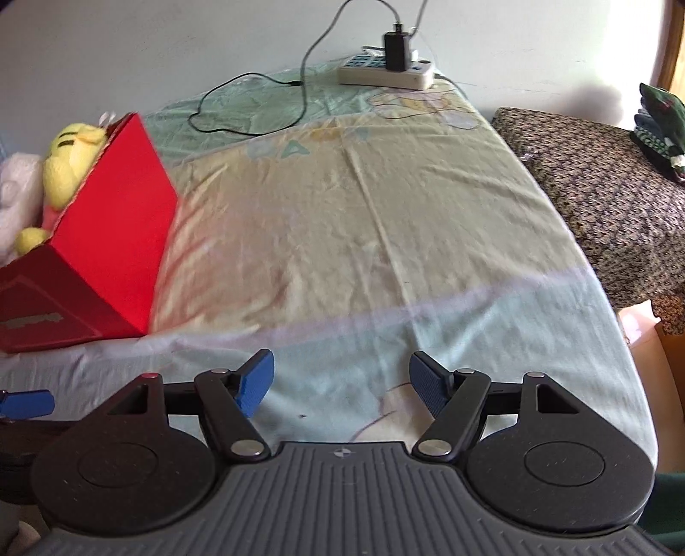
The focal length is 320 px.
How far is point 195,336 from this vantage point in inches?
9.15

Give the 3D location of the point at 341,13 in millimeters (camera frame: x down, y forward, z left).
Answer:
(-545, 488, 6)

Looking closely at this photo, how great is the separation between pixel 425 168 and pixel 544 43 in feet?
2.195

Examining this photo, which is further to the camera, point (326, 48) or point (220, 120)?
point (326, 48)

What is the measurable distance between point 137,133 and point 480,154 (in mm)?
381

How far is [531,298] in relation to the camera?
22.3 cm

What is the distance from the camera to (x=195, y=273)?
10.68 inches

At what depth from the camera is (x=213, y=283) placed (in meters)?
0.262

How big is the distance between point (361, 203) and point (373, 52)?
422 millimetres

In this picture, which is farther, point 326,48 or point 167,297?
point 326,48

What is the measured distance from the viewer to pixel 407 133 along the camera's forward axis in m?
0.371

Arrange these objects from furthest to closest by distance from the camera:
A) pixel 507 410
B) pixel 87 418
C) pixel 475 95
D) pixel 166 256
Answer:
1. pixel 475 95
2. pixel 166 256
3. pixel 507 410
4. pixel 87 418

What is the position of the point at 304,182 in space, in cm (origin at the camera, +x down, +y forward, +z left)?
(-10.2, 32.8, 4.3)

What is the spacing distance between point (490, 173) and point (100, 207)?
14.86 inches

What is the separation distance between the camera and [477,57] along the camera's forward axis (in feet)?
1.898

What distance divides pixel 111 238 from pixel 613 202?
2.524 feet

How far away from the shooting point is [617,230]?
0.413 metres

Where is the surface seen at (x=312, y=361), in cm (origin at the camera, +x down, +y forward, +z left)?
(5.7, 21.4, 2.2)

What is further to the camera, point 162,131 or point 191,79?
point 191,79

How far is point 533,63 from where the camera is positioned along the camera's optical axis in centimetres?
57.3

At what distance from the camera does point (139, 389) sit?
0.240 ft

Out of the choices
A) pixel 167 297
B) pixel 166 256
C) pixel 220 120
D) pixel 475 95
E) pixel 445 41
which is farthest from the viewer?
pixel 475 95

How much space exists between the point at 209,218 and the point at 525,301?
31.1cm
